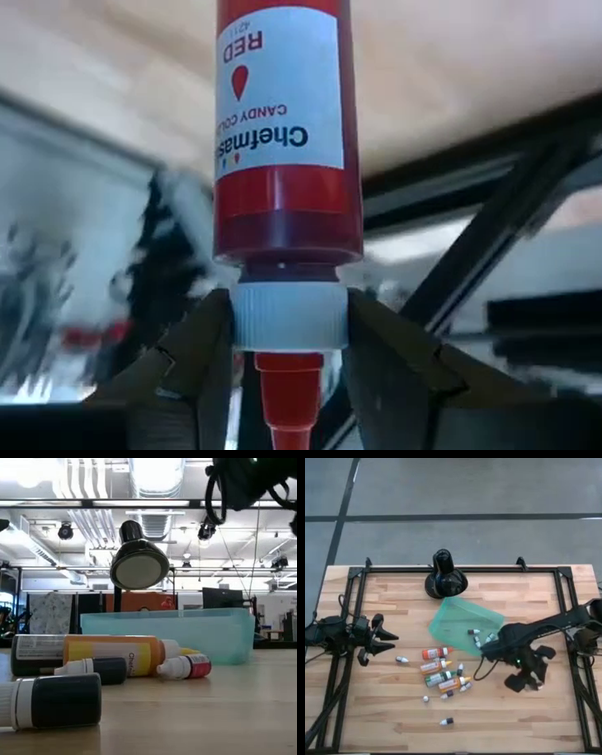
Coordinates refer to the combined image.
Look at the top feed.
- What's the spacing between the jaw tips and the red food coloring bottle @ (285, 149)?
- 41 millimetres in a straight line.
